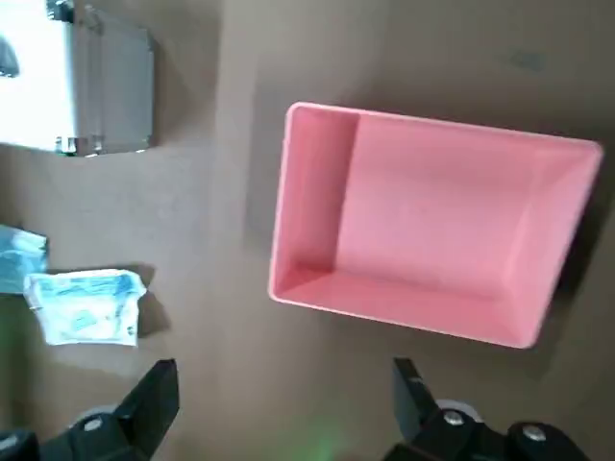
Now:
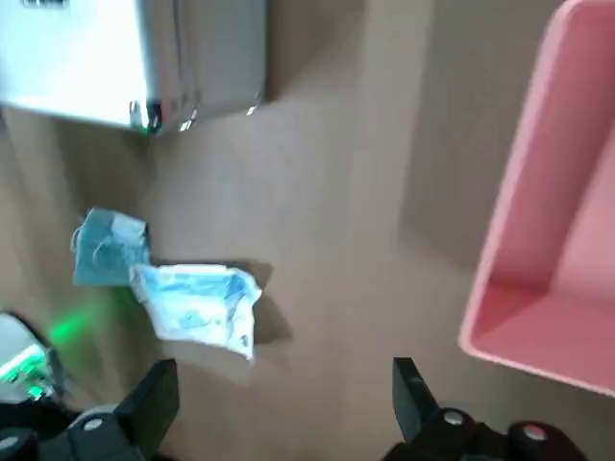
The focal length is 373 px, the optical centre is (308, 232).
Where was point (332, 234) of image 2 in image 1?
[199, 239]
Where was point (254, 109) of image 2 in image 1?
[143, 150]
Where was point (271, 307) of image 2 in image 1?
[153, 302]
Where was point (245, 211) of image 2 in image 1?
[134, 224]
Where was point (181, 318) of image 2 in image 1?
[73, 319]
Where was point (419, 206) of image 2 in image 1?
[254, 217]
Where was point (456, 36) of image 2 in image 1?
[267, 115]
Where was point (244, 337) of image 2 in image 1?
[130, 328]
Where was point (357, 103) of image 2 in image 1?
[213, 150]
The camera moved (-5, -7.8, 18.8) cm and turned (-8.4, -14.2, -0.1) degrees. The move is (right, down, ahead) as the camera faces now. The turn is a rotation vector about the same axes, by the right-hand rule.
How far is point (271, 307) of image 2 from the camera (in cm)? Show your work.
In image 1: (153, 302)
Lens distortion: small
Corrected for the turn = (153, 302) rotated by (8.4, 14.2, 0.1) degrees = (255, 243)
Disparity in y = 243 - 307 = -64 px
Pixels from centre = 243 - 232 = 11 px
Depth = (focal length * move down - pixels from centre * move ahead) / disparity = (373 * (-7.8) - 11 * 18.8) / (-64) = (-2909.4 - 206.8) / (-64) = -3116.2 / (-64) = 48.7 cm
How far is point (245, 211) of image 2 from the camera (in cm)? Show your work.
In image 1: (134, 224)
Lens distortion: small
Corrected for the turn = (134, 224) rotated by (8.4, 14.2, 0.1) degrees = (235, 171)
Disparity in y = 171 - 211 = -40 px
Pixels from centre = 171 - 232 = -61 px
Depth = (focal length * move down - pixels from centre * move ahead) / disparity = (373 * (-7.8) - (-61) * 18.8) / (-40) = (-2909.4 - (-1146.8)) / (-40) = -1762.6 / (-40) = 44.1 cm
